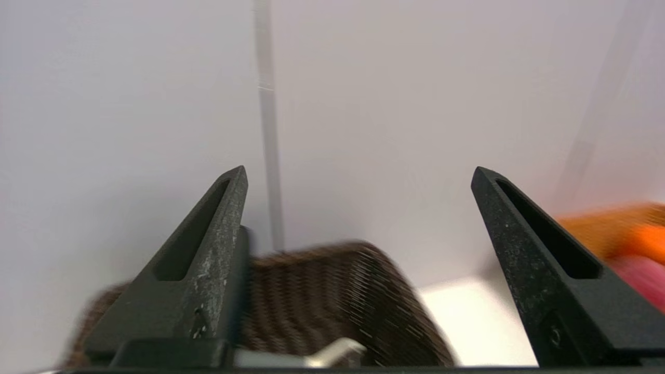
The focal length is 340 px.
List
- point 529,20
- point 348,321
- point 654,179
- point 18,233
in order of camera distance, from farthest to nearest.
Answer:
point 654,179
point 348,321
point 529,20
point 18,233

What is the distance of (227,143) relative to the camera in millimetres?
305

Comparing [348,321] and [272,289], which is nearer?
[272,289]

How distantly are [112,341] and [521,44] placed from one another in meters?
0.405

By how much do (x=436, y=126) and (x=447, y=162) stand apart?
0.050 meters

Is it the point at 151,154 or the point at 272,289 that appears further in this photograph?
the point at 272,289

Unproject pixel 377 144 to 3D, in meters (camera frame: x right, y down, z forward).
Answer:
(0.051, -0.042, 0.349)

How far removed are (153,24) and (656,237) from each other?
642 millimetres

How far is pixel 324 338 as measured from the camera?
0.384 meters

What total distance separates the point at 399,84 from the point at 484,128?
12.4cm

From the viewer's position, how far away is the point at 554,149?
1.387 feet

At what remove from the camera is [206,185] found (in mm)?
318

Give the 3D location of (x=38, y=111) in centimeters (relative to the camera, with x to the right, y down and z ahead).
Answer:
(-22.1, -5.6, 25.3)

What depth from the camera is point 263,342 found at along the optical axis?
380mm

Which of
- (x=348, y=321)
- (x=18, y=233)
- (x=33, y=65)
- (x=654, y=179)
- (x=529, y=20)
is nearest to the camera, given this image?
(x=33, y=65)

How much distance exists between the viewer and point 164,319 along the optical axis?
66 millimetres

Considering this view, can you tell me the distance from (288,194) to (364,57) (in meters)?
0.153

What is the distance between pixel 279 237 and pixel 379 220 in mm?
119

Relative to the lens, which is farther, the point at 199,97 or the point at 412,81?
the point at 412,81

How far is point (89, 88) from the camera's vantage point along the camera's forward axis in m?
0.256

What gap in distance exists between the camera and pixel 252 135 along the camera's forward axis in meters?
0.308

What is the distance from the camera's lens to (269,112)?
0.303 metres

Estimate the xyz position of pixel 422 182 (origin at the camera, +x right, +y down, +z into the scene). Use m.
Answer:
(0.108, -0.003, 0.389)
